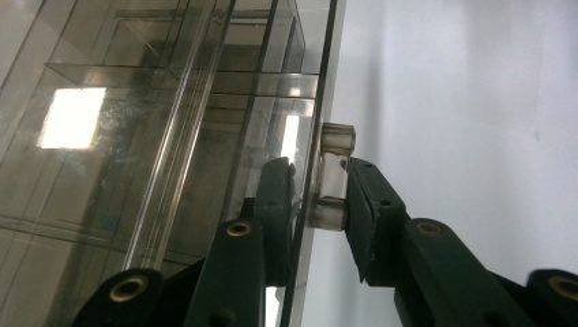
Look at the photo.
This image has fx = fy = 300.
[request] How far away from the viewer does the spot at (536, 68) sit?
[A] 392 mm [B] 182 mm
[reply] B
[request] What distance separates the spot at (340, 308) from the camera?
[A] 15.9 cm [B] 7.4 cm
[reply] A
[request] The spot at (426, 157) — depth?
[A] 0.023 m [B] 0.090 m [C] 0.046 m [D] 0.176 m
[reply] D
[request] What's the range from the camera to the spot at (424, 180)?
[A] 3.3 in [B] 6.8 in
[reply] B
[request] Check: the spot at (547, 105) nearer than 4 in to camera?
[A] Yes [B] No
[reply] B
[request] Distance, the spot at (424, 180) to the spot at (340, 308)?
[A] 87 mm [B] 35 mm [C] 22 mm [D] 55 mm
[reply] A
